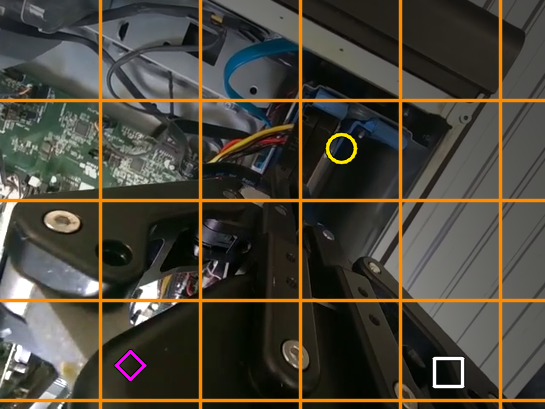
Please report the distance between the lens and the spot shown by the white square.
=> approximately 80 millimetres
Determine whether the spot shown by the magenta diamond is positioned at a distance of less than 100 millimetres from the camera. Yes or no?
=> yes
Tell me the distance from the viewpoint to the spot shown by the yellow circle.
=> approximately 313 millimetres
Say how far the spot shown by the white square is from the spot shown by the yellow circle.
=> approximately 252 millimetres
